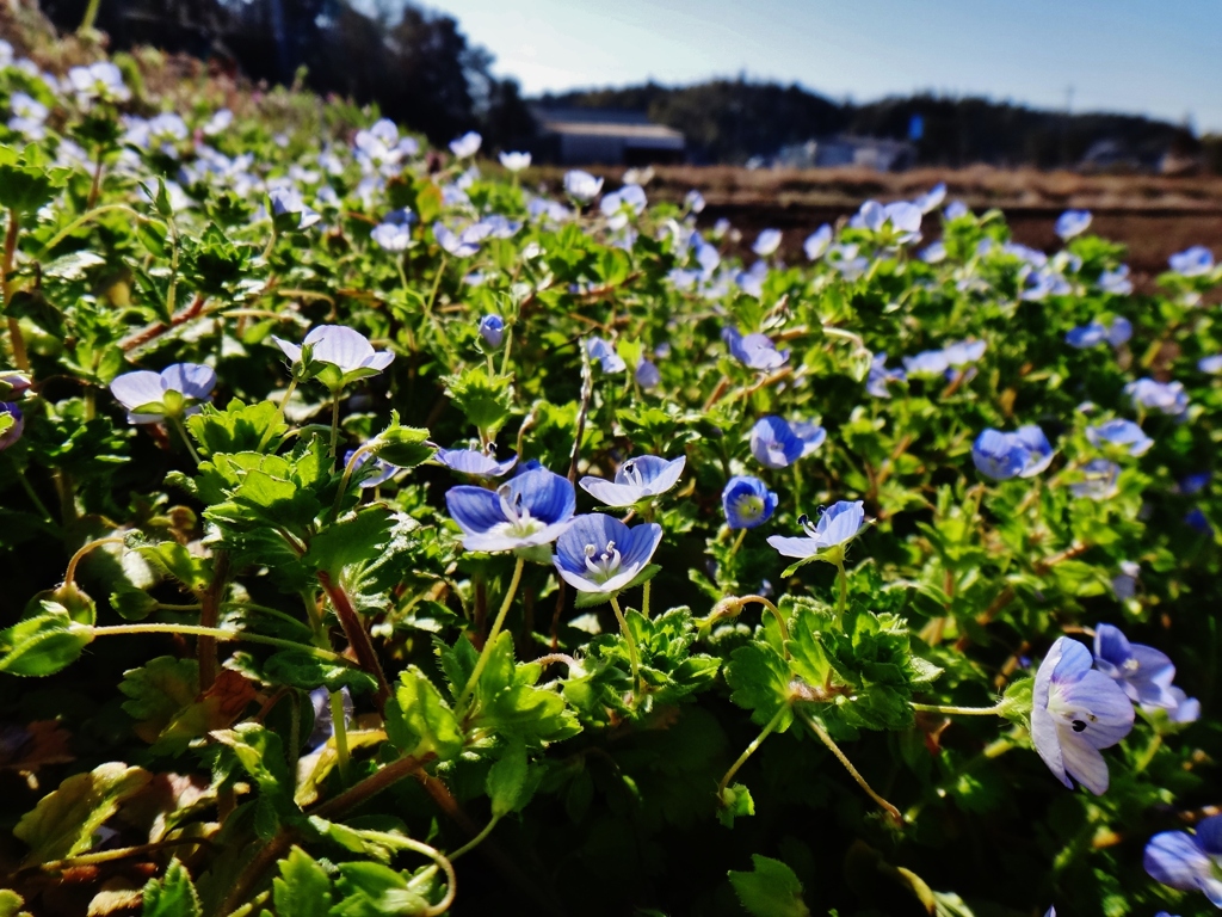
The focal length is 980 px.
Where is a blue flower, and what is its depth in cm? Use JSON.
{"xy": [1077, 715], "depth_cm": 6.7}
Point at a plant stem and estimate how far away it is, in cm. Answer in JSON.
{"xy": [218, 635], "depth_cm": 6.0}
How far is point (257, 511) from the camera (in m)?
0.06
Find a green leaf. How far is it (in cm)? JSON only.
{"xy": [78, 811], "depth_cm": 6.6}
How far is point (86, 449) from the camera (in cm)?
8.1
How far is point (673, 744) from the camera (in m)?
0.08
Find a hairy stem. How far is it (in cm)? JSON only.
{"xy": [491, 641], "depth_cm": 5.7}
